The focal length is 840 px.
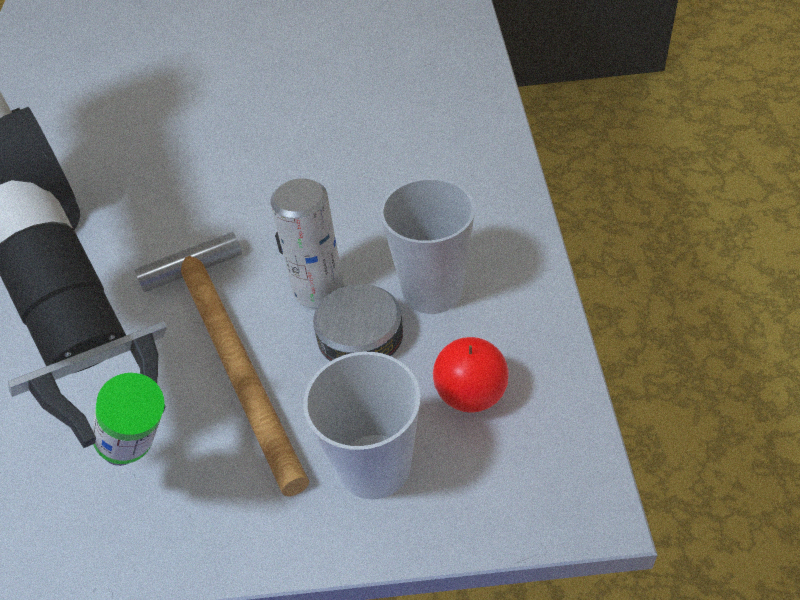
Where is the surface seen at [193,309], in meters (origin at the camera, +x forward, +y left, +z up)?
(0.868, 0.214, -0.010)

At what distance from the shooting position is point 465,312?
84.0 cm

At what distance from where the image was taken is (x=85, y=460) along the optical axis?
0.76 m

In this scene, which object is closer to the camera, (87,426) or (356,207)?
(87,426)

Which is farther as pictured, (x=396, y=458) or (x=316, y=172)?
(x=316, y=172)

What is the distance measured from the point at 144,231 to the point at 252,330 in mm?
207

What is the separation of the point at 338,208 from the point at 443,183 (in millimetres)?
189

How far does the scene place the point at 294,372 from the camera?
2.643 ft

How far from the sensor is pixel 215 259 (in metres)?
0.89

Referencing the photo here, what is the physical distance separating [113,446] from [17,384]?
8.5 cm

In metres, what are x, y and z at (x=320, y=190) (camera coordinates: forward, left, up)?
(0.773, 0.073, 0.101)

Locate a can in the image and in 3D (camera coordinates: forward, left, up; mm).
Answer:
[358, 322], at (795, 39, -21)

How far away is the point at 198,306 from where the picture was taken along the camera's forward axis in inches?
33.22

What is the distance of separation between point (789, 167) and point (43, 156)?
6.212 feet

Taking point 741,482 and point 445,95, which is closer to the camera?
point 445,95

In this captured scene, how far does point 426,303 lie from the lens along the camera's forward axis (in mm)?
827

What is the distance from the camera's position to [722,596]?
4.596ft

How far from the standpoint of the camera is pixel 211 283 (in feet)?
2.83
